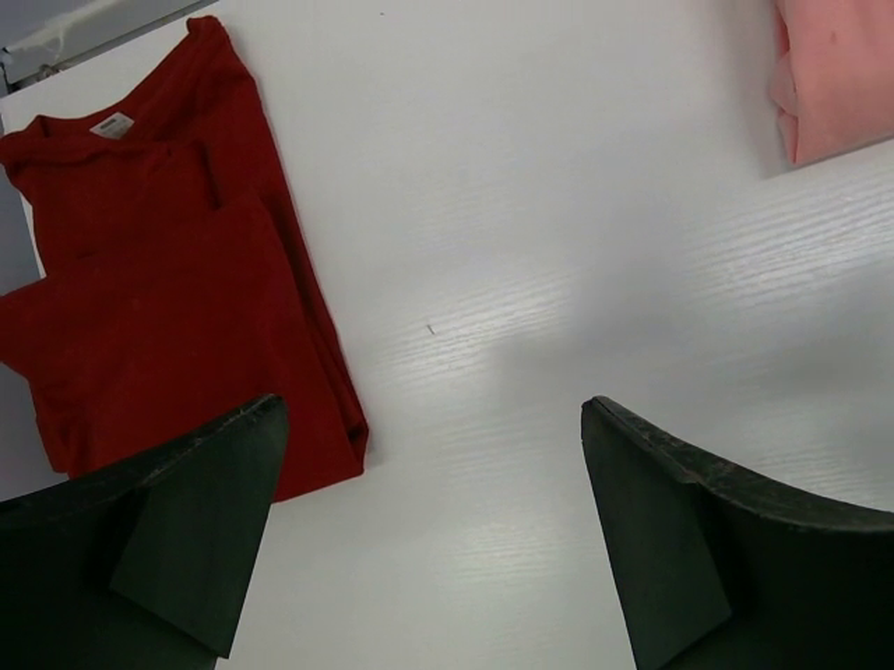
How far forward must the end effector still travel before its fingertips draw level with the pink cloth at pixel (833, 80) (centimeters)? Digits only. 16.3
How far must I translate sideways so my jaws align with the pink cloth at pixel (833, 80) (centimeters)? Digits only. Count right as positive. 17.8
